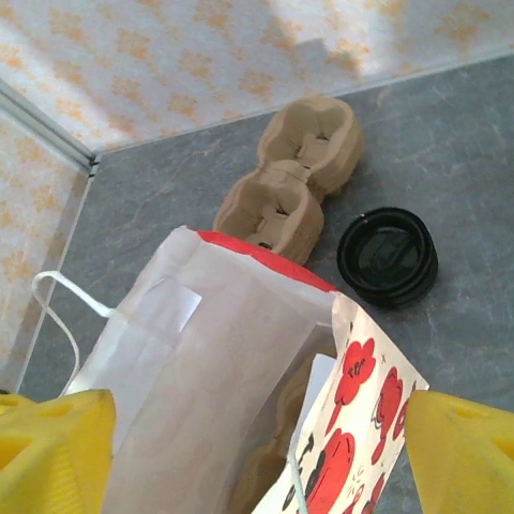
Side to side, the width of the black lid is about 8.8 centimeters.
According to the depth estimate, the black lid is 40.5 centimeters from the camera.
